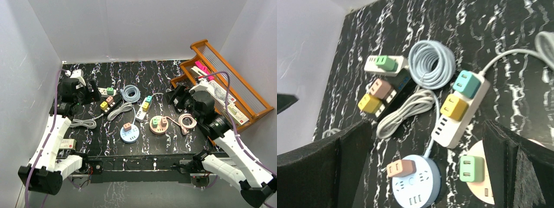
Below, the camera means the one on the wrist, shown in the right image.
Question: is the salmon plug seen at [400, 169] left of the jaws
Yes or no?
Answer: yes

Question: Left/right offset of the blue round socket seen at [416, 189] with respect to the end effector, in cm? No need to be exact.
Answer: 3 to the left

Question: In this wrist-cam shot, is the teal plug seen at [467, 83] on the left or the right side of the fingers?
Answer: right

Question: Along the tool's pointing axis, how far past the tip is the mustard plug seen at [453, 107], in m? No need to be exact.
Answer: 0.15

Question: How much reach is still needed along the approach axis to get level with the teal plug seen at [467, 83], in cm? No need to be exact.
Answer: 18

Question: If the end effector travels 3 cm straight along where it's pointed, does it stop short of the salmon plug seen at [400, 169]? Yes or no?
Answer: yes

